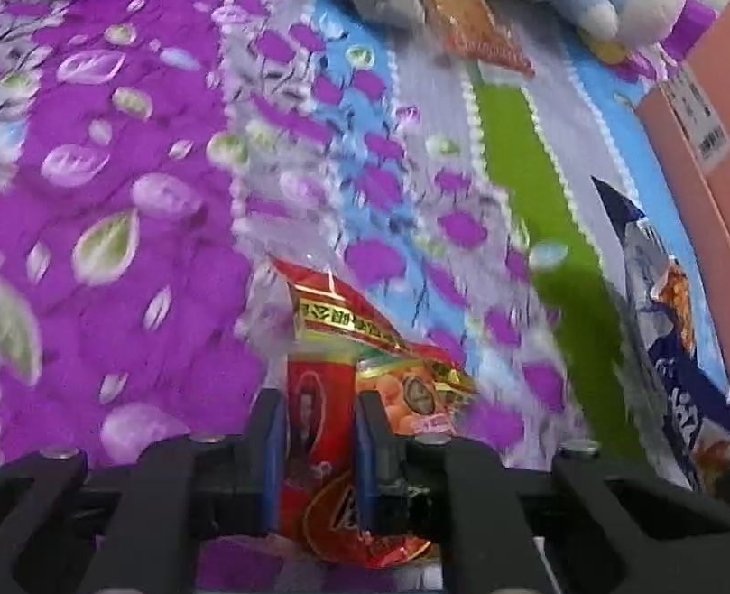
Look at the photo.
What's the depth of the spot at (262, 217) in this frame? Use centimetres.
23.6

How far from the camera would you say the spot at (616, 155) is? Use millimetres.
401

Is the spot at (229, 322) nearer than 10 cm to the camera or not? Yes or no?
No.

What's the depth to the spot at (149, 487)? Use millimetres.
84

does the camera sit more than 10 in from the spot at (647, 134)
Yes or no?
Yes.

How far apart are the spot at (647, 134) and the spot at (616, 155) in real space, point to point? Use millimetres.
64

